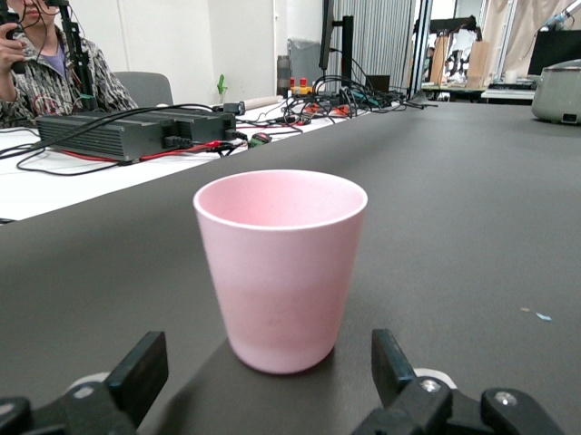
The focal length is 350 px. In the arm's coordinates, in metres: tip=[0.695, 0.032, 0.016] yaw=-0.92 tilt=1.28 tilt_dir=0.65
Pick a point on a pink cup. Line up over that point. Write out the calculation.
Pink cup: pixel (280, 268)
Spot straight below the gripper: (271, 354)
Gap right in the image ≈ 0.007 m
Gap up in the image ≈ -0.011 m, ignoring height (the point only appears above the landing spot because of the viewpoint)
Image right, in the arm's axes = (cos(yaw), sin(yaw)) = (cos(-0.92), sin(-0.92)) = (0.606, -0.796)
Image up, in the arm's axes = (-sin(yaw), cos(yaw)) = (0.796, 0.606)
Move = gap right * image right + gap up * image up = 0.007 * (0.606, -0.796) + (-0.011) * (0.796, 0.606) = (-0.005, -0.012) m
New position = tip + move = (0.695, 0.032) + (-0.005, -0.012) = (0.690, 0.020) m
Distance to move = sqrt((-0.005)^2 + (-0.012)^2) = 0.013 m
Lined up already (within 0.02 m)? 0.013 < 0.02, so yes
